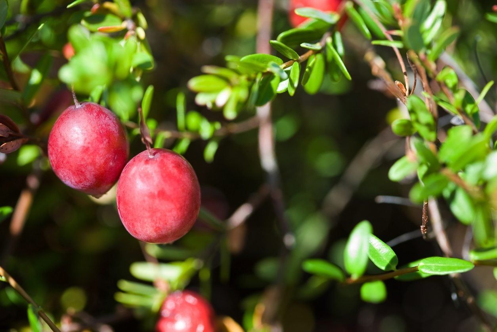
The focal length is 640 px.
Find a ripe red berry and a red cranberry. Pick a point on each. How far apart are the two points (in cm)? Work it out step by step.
Ripe red berry: at (158, 196), depth ≈ 10.0 cm
Red cranberry: at (88, 148), depth ≈ 10.1 cm
Offset in the image plane ≈ 1.4 cm
Depth offset = 10.1 − 10.0 = 0.1 cm
Distance = √(offset in the image plane² + depth offset²) = √(1.4² + 0.1²) = 1.4 cm
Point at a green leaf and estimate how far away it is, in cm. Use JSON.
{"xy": [358, 249], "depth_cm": 10.4}
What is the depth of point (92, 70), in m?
0.090
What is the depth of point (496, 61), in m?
0.153
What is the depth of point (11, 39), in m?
0.119
